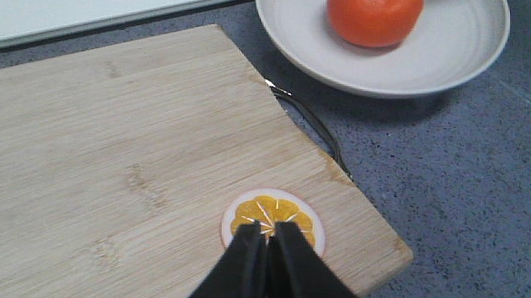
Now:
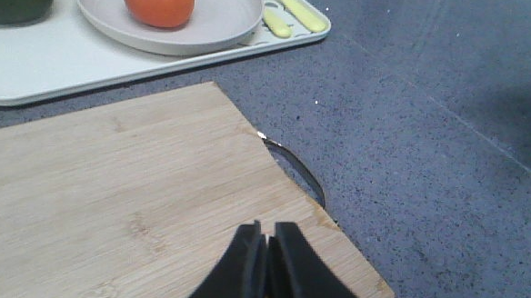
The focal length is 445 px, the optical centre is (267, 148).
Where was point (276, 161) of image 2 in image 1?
[286, 111]
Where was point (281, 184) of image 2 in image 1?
[291, 136]
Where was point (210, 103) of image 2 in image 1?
[213, 47]
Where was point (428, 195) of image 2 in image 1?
[448, 149]
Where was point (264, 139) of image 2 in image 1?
[272, 87]
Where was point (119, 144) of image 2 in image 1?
[114, 91]
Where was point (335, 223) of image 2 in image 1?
[350, 178]
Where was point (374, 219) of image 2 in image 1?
[390, 174]
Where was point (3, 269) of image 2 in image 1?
out of view
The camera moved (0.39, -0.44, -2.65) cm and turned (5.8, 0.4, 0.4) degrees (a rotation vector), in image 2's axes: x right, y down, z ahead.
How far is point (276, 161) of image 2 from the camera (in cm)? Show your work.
In image 1: (286, 111)
Lens distortion: small
With the camera's turn undone = (286, 111) rotated by (-5.8, -0.4, -0.4) degrees = (283, 156)
Disparity in x = 283 - 276 = 7 px, too small to triangulate
Depth ≈ 35.8 cm
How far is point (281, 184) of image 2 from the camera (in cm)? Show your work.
In image 1: (291, 136)
Lens distortion: small
With the camera's turn undone = (291, 136) rotated by (-5.8, -0.4, -0.4) degrees = (288, 181)
Disparity in x = 288 - 281 = 7 px, too small to triangulate
Depth ≈ 32.7 cm
